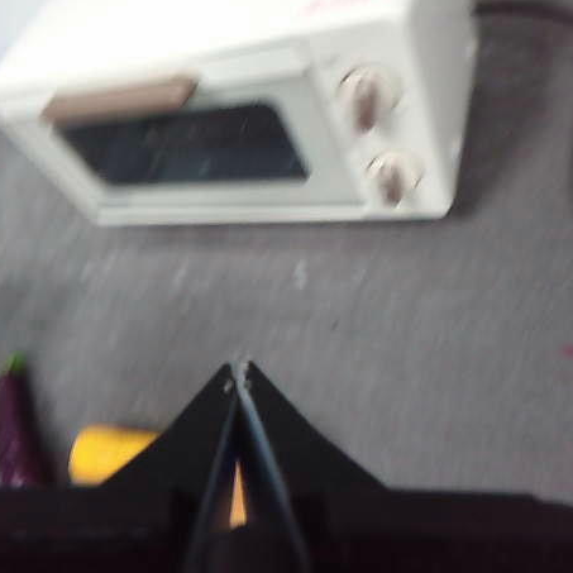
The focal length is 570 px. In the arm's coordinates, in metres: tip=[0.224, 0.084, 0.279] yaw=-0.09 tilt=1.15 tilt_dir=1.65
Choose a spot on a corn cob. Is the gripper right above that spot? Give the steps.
Corn cob: at (109, 453)
Going straight down, the gripper lands: below the picture
Error right in the picture: about -0.189 m
Error up in the picture: about 0.113 m
Picture right, in the arm's axes = (cos(yaw), sin(yaw)) = (cos(-0.09), sin(-0.09)) = (0.996, -0.090)
Picture up, in the arm's axes = (-sin(yaw), cos(yaw)) = (0.090, 0.996)
Move = error right * picture right + error up * picture up = -0.189 * (0.996, -0.090) + 0.113 * (0.090, 0.996) = (-0.178, 0.130) m
Target = tip + move = (0.224, 0.084) + (-0.178, 0.130) = (0.046, 0.214) m
Length of the move = sqrt((-0.178)^2 + 0.130^2) = 0.220 m
Lined up (within 0.02 m)? 0.220 >= 0.02, so no
